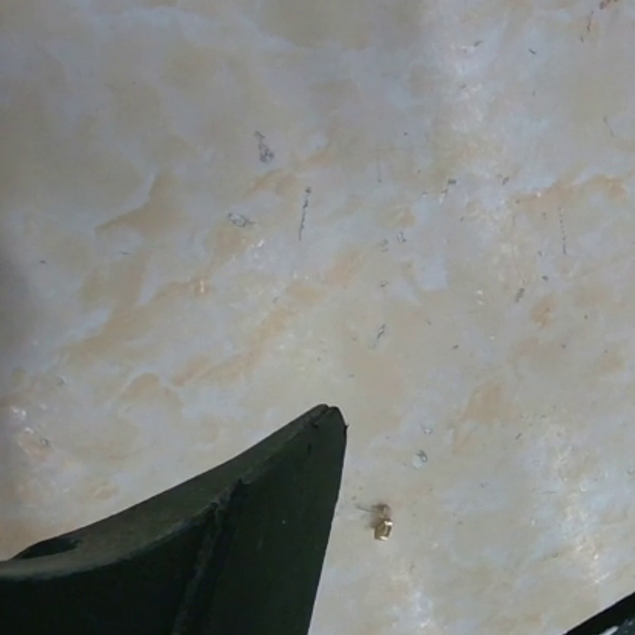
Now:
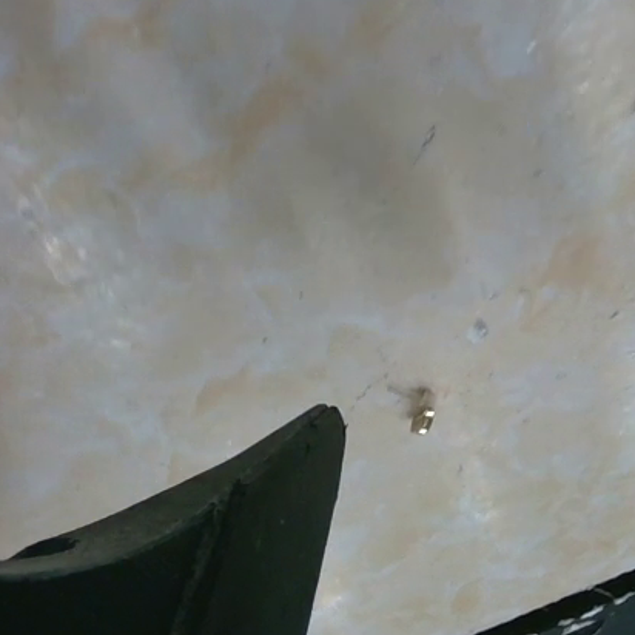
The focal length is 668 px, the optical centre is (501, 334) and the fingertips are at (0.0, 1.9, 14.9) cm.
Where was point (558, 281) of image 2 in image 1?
[475, 417]
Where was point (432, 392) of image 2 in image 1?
[389, 507]
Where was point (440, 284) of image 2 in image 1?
[391, 428]
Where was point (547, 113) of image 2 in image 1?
[459, 310]
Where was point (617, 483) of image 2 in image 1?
[535, 565]
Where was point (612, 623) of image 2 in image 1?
out of view
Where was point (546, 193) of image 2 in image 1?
[462, 359]
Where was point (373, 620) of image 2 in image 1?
out of view
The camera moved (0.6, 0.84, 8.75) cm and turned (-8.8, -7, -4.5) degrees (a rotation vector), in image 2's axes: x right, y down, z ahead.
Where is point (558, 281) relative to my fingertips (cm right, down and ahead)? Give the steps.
In image 1: (475, 417)
Lens distortion: small
Without the rotation = (475, 417) rotated by (8.8, 7, 4.5) degrees = (554, 315)
Disparity in y = 315 - 281 = 34 px
Pixels from centre = 315 - 334 = -19 px
Depth = (focal length * move down - pixels from centre * move ahead) / disparity = (668 * 0.84 - (-19) * 8.75) / 34 = (561.12 - (-166.25)) / 34 = 727.37 / 34 = 21.4 cm
Right of the camera = (x - centre x) * depth / focal length = (558 - 501) * 21.4 / 668 = 1.8 cm
Down from the camera = (y - centre y) * depth / focal length = (281 - 334) * 21.4 / 668 = -1.7 cm
Offset = (right, down, depth) - fingertips = (1.8, -1.7, 21.4) - (0.0, 1.9, 14.9) = (1.8, -3.6, 6.5) cm
Between the fingers? no
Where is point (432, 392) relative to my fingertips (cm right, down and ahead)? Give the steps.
In image 1: (389, 507)
Lens distortion: small
Without the rotation = (389, 507) rotated by (8.8, 7, 4.5) degrees = (465, 394)
Disparity in x = 465 - 432 = 33 px
Pixels from centre = 465 - 501 = -36 px
Depth = (focal length * move right - pixels from centre * move ahead) / disparity = (668 * 0.6 - (-36) * 8.75) / 33 = (400.8 - (-315)) / 33 = 715.8 / 33 = 21.7 cm
Right of the camera = (x - centre x) * depth / focal length = (432 - 501) * 21.7 / 668 = -2.2 cm
Down from the camera = (y - centre y) * depth / focal length = (392 - 334) * 21.7 / 668 = 1.9 cm
Offset = (right, down, depth) - fingertips = (-2.2, 1.9, 21.7) - (0.0, 1.9, 14.9) = (-2.2, 0.0, 6.8) cm
Between the fingers? no
